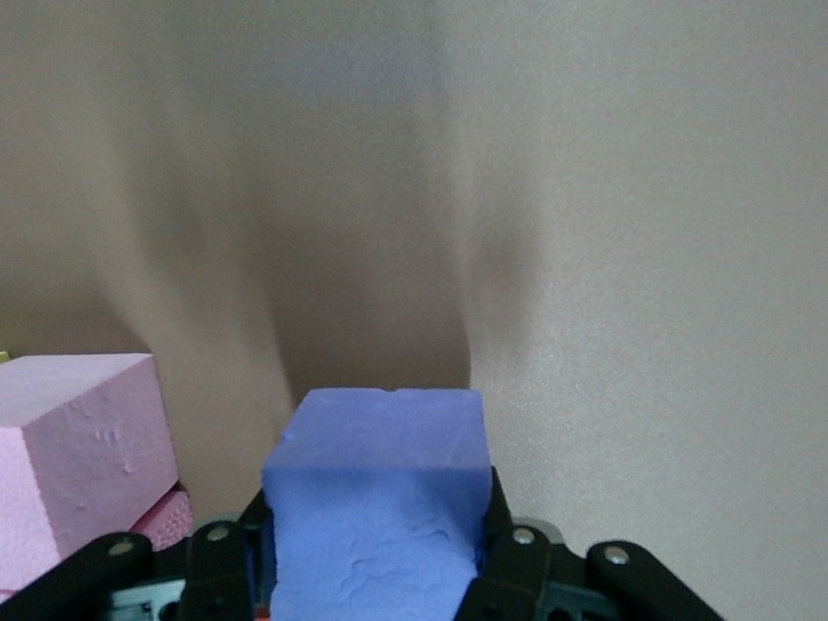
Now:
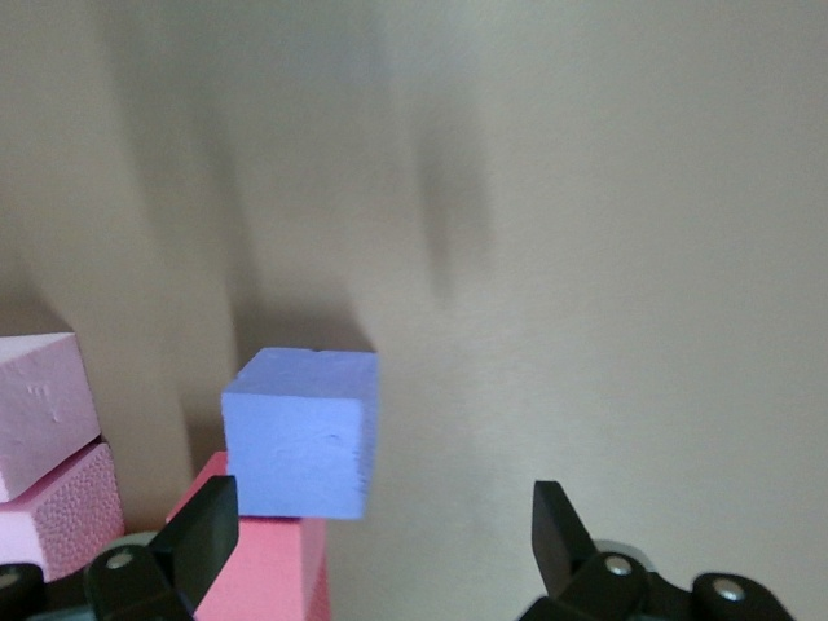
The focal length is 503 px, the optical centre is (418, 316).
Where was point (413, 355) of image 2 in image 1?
[601, 406]
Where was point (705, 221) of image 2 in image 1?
out of view
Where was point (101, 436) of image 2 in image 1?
[179, 483]
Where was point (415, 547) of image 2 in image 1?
out of view
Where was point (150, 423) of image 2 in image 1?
[241, 472]
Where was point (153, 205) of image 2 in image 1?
[262, 189]
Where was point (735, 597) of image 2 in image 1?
on the gripper
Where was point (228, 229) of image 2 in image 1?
[362, 226]
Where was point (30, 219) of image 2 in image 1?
[103, 205]
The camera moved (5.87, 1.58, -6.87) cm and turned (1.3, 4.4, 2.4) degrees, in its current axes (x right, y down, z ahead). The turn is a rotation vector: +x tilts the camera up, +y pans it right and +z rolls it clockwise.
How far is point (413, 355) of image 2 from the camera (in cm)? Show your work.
Same point in image 1: (601, 406)
Lens distortion: small
Without the rotation = (601, 406) rotated by (-1.3, -4.4, -2.4) degrees = (563, 409)
Disparity in x = 563 − 413 = 150 px
Pixels from centre = 563 − 418 = 145 px
Depth = (focal length × move right − pixels from centre × move ahead) / disparity = (503 × 5.87 − 145 × (-6.87)) / 150 = (2952.61 − (-996.15)) / 150 = 3948.76 / 150 = 26.3 cm
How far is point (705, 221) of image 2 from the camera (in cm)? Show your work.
Same point in image 1: out of view, so can't triangulate
Estimated depth ≈ 24.3 cm
